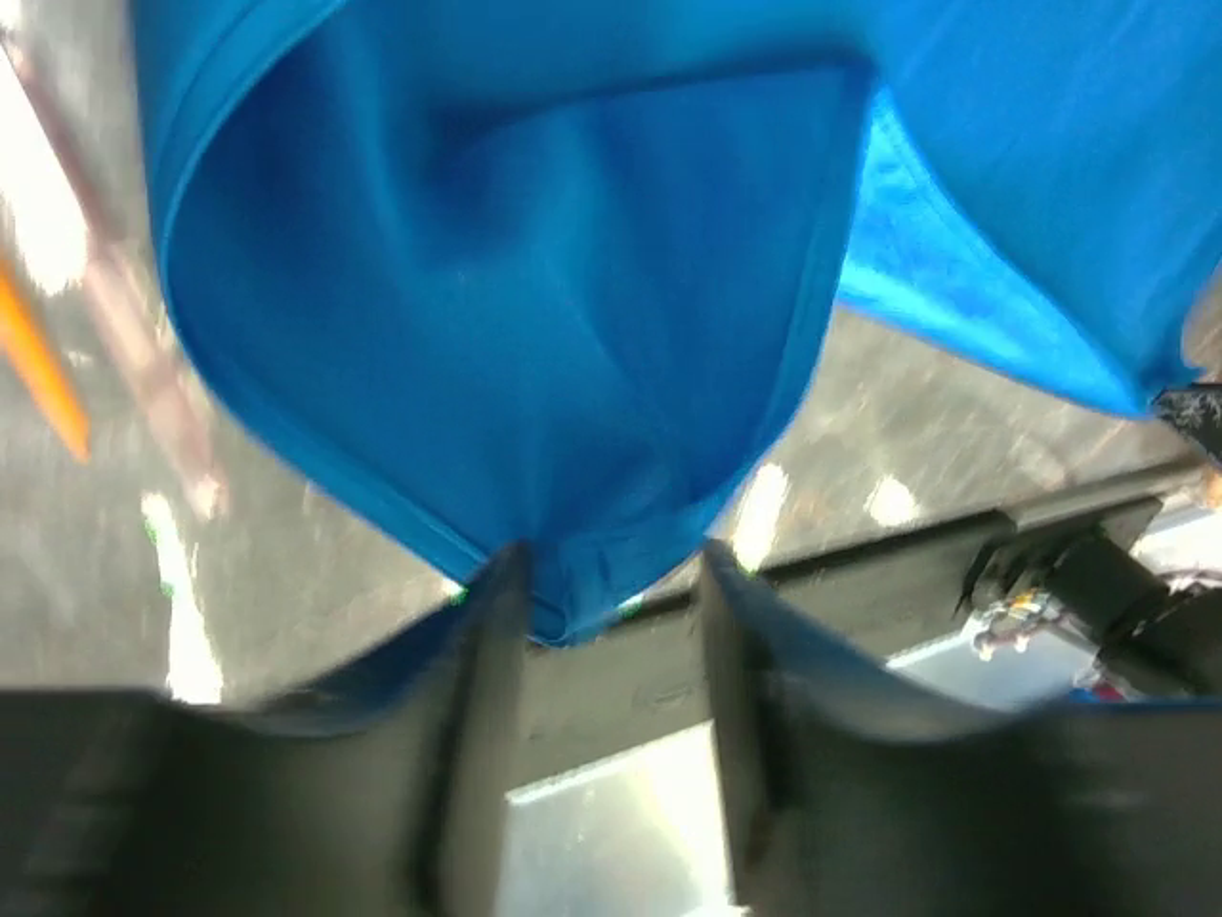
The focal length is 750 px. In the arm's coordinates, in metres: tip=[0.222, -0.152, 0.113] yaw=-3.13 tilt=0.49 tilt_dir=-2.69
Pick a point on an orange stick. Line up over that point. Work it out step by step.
Orange stick: pixel (27, 348)
Where the gripper would land: (611, 552)
Gap right in the image ~ -0.103 m
Gap up in the image ~ 0.021 m
Image right, in the arm's axes = (cos(yaw), sin(yaw)) = (cos(-3.13), sin(-3.13)) = (-1.000, -0.012)
Image up, in the arm's axes = (-sin(yaw), cos(yaw)) = (0.012, -1.000)
Move = gap right * image right + gap up * image up = -0.103 * (-1.000, -0.012) + 0.021 * (0.012, -1.000) = (0.103, -0.020) m
Goal = tip + move = (0.222, -0.152) + (0.103, -0.020) = (0.325, -0.172) m
Length of the move = sqrt(0.103**2 + (-0.020)**2) = 0.105 m
Lined up already (within 0.02 m)? 0.105 >= 0.02, so no
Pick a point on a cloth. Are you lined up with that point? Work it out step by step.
Cloth: pixel (499, 258)
Where the gripper would land: (611, 552)
Gap right in the image ~ 0.007 m (as if seen from straight overhead; perspective puts the point's pixel left of the landing spot)
Gap up in the image ~ 0.028 m
Image right, in the arm's axes = (cos(yaw), sin(yaw)) = (cos(-3.13), sin(-3.13)) = (-1.000, -0.012)
Image up, in the arm's axes = (-sin(yaw), cos(yaw)) = (0.012, -1.000)
Move = gap right * image right + gap up * image up = 0.007 * (-1.000, -0.012) + 0.028 * (0.012, -1.000) = (-0.007, -0.028) m
Goal = tip + move = (0.222, -0.152) + (-0.007, -0.028) = (0.215, -0.180) m
Length of the move = sqrt((-0.007)**2 + (-0.028)**2) = 0.029 m
Lined up (within 0.02 m)? 0.029 >= 0.02, so no
